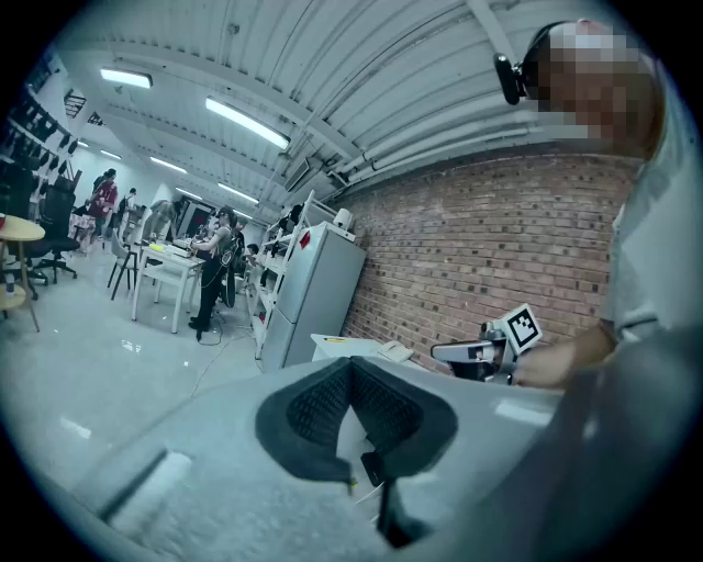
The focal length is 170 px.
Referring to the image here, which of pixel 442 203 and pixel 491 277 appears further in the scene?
pixel 442 203

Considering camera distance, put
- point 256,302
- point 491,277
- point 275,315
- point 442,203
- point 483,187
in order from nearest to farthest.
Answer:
point 491,277, point 483,187, point 442,203, point 275,315, point 256,302

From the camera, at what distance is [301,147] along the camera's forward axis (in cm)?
220.1

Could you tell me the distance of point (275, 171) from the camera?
117.51 inches

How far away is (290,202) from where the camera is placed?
392.2cm

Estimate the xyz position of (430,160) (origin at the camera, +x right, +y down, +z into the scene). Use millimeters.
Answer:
(811, -1198, 1408)

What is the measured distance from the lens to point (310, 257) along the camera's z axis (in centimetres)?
133.4

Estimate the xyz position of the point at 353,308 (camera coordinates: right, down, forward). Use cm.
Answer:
(2.0, 32.7, 166.2)

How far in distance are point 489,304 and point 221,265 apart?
98.48 inches

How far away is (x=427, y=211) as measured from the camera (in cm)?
131.7

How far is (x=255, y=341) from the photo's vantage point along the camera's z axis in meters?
1.957

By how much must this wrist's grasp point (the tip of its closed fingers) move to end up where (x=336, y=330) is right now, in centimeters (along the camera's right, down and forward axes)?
(-14.9, 47.4, 145.3)

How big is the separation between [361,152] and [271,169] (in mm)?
2206

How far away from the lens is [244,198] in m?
4.250

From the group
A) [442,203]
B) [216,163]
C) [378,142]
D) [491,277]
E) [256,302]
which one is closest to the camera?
[491,277]

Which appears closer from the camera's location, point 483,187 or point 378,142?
point 483,187

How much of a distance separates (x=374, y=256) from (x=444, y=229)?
0.721 m

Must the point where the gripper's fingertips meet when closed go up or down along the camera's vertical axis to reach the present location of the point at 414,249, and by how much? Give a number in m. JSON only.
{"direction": "up", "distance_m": 0.280}

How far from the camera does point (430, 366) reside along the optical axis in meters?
0.943

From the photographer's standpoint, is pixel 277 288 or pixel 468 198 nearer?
pixel 468 198

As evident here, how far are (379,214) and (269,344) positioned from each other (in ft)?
5.970

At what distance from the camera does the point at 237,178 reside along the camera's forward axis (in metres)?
3.590

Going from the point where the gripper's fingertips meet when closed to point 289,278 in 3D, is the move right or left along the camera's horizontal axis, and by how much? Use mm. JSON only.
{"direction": "left", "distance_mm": 602}

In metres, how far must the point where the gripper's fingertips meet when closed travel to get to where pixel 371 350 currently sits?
1.049

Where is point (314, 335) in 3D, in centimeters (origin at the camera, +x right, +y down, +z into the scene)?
(-23.2, 37.3, 100.8)

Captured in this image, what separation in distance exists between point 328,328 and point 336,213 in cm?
135.9

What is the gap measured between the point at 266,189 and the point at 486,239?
15.998 feet
